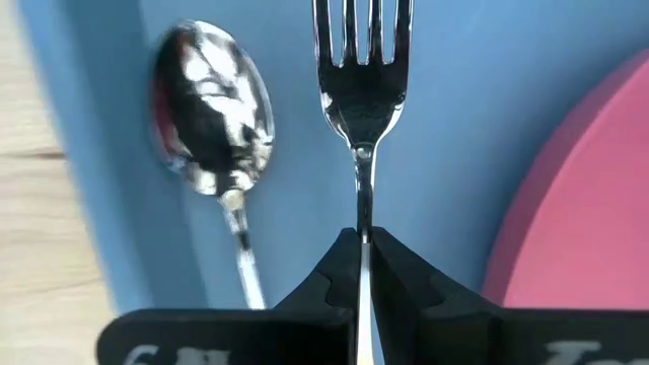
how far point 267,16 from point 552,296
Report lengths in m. 0.191 meters
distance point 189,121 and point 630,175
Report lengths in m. 0.204 meters
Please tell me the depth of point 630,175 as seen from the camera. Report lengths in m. 0.162 meters
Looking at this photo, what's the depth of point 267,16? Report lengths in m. 0.107 meters
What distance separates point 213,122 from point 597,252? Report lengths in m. 0.200 meters
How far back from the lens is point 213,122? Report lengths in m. 0.098 meters
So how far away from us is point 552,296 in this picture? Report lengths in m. 0.172 meters
